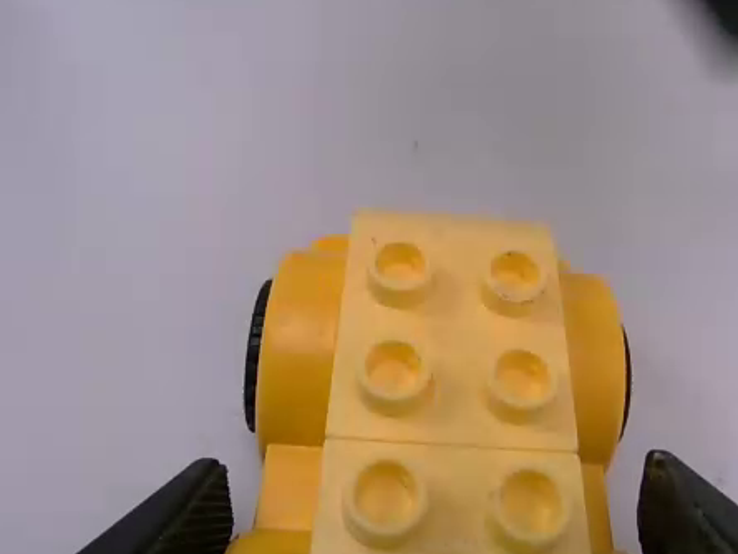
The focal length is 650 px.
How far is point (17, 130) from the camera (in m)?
0.16
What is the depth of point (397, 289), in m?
0.09
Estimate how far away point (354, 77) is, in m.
0.19
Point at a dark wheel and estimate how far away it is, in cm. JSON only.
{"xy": [249, 412], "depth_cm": 10.7}
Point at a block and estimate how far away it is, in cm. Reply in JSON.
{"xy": [445, 544], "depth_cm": 7.3}
